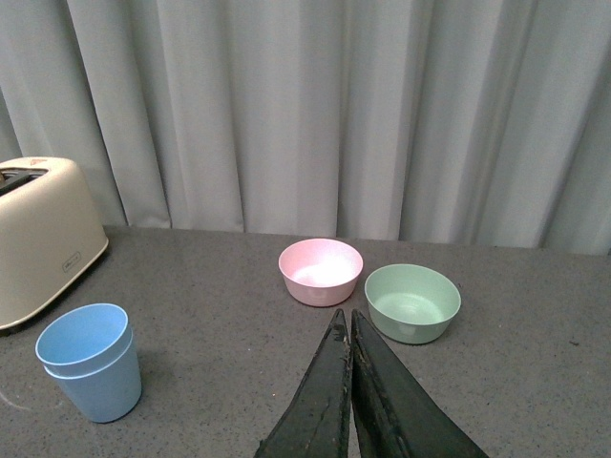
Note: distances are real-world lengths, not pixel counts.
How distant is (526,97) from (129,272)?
26.88 inches

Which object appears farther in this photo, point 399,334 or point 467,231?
point 467,231

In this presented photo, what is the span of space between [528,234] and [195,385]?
59.8 cm

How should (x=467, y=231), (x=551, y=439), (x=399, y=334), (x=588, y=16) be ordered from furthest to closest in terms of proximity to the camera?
(x=467, y=231), (x=588, y=16), (x=399, y=334), (x=551, y=439)

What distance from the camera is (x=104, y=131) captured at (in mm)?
606

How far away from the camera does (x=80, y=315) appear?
1.242ft

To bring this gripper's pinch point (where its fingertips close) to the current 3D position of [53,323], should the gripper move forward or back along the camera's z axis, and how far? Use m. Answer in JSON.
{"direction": "forward", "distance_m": 0.260}

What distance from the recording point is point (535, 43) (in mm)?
548

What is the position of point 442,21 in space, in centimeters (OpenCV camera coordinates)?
(19.4, -30.2, 53.6)

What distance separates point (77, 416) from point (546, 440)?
18.42 inches

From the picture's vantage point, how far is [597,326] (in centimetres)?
49.7

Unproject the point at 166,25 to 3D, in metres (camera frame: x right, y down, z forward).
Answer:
(-0.191, -0.286, 0.516)

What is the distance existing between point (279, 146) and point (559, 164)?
449 millimetres

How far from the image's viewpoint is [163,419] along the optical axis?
38.3 centimetres

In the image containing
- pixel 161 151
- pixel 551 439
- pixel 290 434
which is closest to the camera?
pixel 290 434

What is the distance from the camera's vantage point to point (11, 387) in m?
0.419

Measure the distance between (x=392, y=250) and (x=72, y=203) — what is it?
1.681ft

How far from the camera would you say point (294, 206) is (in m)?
0.675

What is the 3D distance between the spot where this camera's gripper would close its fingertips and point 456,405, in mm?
368

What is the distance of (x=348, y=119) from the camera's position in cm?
61.7

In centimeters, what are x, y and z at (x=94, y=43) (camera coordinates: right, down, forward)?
(-29.9, -26.9, 53.1)

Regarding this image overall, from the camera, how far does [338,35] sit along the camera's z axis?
535mm

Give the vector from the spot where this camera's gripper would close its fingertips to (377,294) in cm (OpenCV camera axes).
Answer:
(9.2, 6.2, 43.0)

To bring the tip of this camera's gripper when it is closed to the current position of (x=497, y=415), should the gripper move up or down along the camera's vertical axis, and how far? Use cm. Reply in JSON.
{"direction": "down", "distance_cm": 16.4}

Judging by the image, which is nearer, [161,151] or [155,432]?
[155,432]

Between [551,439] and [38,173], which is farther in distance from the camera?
[38,173]

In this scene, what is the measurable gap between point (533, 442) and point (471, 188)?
0.404 metres
